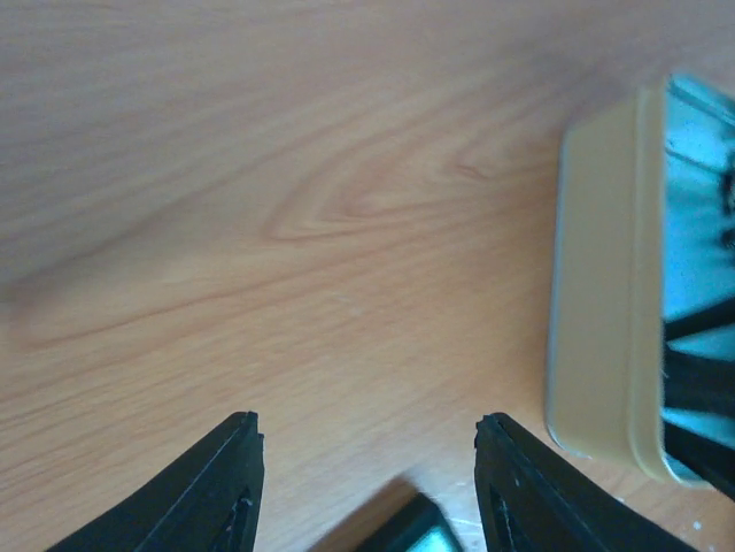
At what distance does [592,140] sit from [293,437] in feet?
0.657

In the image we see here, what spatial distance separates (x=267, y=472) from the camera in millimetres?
170

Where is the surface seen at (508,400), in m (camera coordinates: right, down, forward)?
(0.069, 0.059, 0.215)

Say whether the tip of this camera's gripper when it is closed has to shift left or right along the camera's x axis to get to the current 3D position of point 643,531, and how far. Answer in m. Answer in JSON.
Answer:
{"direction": "right", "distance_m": 0.032}

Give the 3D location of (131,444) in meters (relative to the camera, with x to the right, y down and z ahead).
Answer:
(-0.080, 0.058, 0.154)

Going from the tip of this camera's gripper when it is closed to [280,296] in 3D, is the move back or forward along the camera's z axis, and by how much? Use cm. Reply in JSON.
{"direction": "forward", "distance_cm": 8.5}

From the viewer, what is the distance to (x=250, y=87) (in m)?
0.185

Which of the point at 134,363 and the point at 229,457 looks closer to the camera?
the point at 229,457

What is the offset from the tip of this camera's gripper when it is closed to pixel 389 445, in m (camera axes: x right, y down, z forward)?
(0.010, 0.036, 0.095)

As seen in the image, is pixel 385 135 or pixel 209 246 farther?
pixel 385 135

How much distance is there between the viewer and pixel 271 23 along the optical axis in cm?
19.2

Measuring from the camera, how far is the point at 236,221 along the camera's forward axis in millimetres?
177

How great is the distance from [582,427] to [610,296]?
59 mm

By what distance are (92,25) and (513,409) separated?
9.42 inches

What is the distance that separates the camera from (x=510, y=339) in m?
0.220

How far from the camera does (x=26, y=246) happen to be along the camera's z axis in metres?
0.150

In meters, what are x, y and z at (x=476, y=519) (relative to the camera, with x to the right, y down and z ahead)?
(0.051, 0.109, 0.201)

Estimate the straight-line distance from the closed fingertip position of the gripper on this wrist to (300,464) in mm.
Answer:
92

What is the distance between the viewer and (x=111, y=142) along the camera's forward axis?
0.163m

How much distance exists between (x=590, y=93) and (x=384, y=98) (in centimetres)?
13.8

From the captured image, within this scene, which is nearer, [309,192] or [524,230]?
[309,192]

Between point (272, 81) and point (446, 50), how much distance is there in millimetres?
94

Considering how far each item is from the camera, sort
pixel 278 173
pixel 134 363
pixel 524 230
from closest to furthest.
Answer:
pixel 134 363, pixel 278 173, pixel 524 230

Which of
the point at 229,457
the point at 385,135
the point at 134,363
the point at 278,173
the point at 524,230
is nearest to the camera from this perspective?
the point at 229,457

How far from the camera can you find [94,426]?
0.495 ft

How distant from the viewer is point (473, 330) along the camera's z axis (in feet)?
0.696

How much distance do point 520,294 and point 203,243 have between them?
15.2 centimetres
